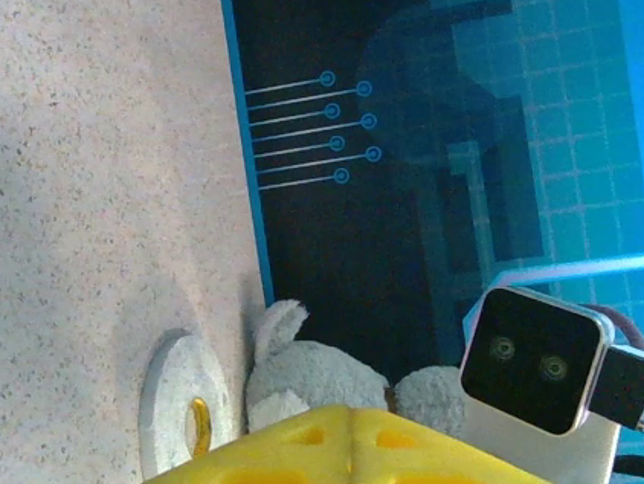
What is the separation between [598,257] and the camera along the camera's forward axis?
2.049 feet

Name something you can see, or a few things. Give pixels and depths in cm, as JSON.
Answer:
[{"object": "tape roll", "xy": [180, 396], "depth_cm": 38.7}, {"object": "toy", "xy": [312, 376], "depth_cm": 51.6}]

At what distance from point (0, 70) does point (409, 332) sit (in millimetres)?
498

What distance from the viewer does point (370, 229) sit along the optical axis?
0.668m

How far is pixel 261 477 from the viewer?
0.237 ft

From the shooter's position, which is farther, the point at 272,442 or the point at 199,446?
the point at 199,446

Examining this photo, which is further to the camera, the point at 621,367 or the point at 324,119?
the point at 324,119

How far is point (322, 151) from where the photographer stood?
67.2 cm

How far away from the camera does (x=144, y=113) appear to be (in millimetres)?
409

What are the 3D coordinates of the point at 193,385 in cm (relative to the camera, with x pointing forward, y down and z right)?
(40.7, 9.6, -8.7)

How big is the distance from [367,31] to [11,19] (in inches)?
17.32

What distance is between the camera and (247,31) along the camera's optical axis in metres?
0.680

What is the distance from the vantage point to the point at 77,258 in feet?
1.031

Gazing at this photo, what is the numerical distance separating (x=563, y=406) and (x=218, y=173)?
408 millimetres

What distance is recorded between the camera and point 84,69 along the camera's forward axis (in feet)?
1.126

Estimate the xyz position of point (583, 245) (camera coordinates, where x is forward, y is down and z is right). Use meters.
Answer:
(0.627, 0.003, 0.280)

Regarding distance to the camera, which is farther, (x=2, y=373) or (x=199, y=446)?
(x=199, y=446)

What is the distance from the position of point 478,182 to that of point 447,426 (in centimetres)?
26.9
